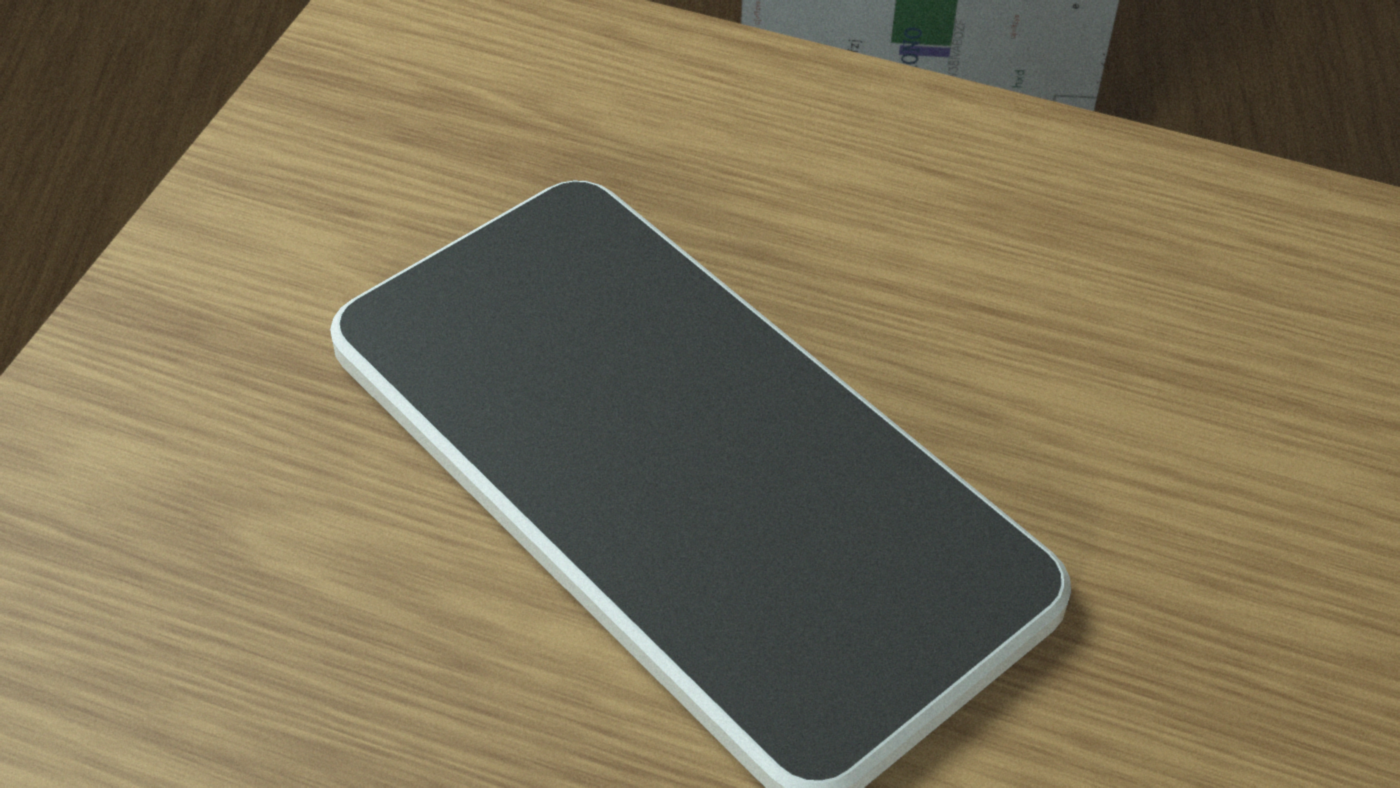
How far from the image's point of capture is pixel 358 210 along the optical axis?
42.2 centimetres

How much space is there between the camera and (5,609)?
1.151 feet

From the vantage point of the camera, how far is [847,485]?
0.363m

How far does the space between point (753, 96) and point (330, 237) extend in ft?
0.350

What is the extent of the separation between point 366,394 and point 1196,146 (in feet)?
0.660

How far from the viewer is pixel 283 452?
376 millimetres

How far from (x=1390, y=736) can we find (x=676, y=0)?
2616 millimetres

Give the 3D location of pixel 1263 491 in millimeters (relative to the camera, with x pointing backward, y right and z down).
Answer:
(-374, 112, 19)

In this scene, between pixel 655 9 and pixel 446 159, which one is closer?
pixel 446 159

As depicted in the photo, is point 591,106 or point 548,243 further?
point 591,106

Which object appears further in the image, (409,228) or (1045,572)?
(409,228)

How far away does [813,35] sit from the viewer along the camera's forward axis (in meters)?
2.468

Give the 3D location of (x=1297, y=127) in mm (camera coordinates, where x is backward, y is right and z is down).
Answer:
(-2697, 857, -382)

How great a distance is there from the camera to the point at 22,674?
0.342 meters

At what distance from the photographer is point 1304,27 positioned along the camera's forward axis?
112.06 inches

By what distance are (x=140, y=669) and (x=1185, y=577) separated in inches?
7.73

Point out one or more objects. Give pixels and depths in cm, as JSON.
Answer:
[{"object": "phone", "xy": [704, 486], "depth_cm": 36.2}]

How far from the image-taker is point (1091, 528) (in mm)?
367
